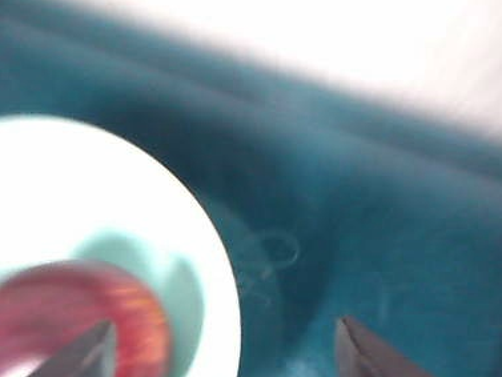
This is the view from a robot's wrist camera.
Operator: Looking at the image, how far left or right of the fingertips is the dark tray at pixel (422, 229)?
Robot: Just about 6.7 cm right.
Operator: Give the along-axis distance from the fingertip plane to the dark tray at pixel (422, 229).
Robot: 8.2 cm from the fingertips.
